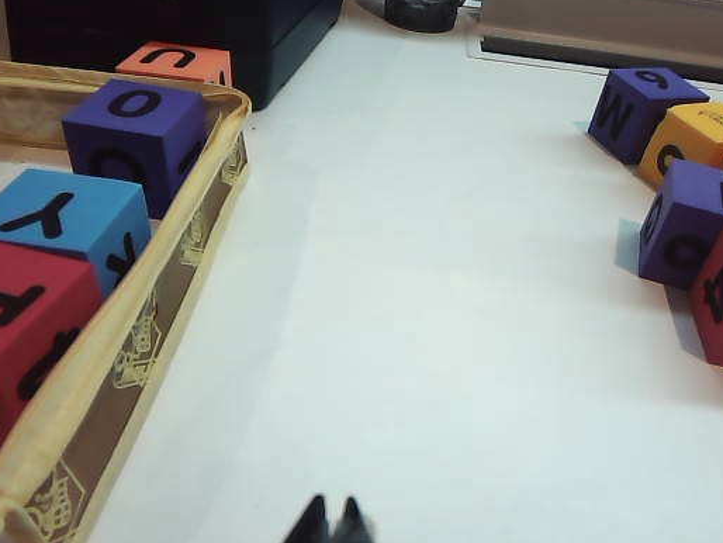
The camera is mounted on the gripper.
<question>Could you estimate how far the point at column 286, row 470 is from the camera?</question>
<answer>234mm</answer>
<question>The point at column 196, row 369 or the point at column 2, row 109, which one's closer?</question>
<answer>the point at column 196, row 369</answer>
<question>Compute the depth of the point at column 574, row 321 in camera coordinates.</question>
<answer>310mm</answer>
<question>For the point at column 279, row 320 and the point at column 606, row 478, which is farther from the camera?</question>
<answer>the point at column 279, row 320</answer>
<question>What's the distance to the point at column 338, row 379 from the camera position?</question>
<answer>270mm</answer>
